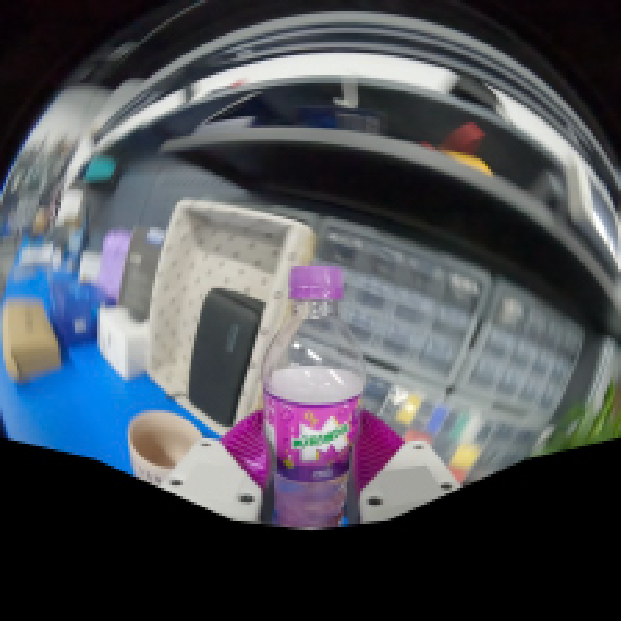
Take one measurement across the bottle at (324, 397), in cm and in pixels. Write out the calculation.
True span ≈ 4.2 cm
Edge pixels: (264, 397), (359, 397)
Apparent span = 359 - 264 = 95 px
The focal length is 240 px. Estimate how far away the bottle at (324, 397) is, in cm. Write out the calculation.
Distance from the camera = focal length · true span / apparent span = 240 · 4.2 / 95 = 10.6 cm
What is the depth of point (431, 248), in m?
0.453
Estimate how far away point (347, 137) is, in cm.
20.5
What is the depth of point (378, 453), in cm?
8.8
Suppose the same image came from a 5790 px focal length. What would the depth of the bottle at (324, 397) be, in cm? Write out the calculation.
Distance from the camera = focal length · true span / apparent span = 5790 · 4.2 / 95 = 256.0 cm
